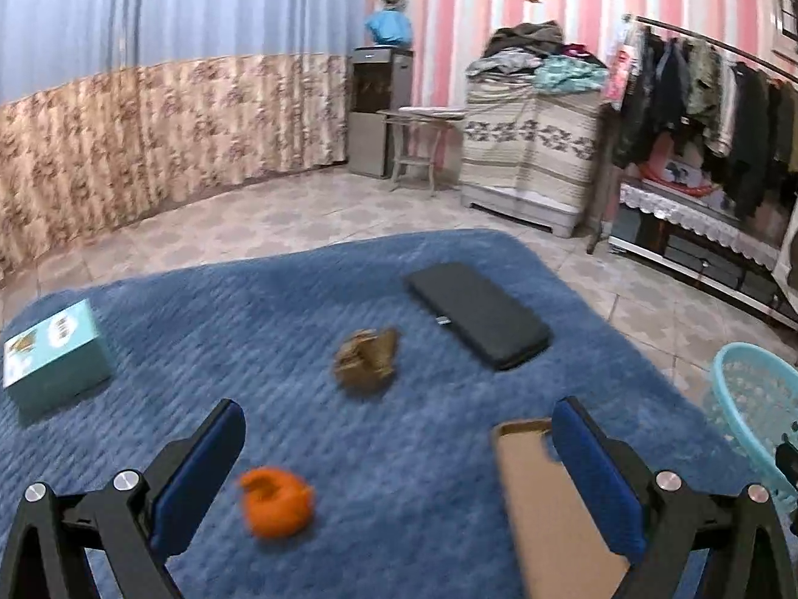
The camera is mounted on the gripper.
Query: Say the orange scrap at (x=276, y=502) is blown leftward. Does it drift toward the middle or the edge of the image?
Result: the edge
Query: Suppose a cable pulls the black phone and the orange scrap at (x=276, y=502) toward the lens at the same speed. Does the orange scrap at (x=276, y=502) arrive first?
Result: yes
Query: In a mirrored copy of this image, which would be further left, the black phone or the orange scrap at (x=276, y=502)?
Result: the black phone
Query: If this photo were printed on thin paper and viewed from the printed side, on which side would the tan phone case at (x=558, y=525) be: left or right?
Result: right
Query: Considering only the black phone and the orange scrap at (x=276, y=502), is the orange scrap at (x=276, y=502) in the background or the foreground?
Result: the foreground
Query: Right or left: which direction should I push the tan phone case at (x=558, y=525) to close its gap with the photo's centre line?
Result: left
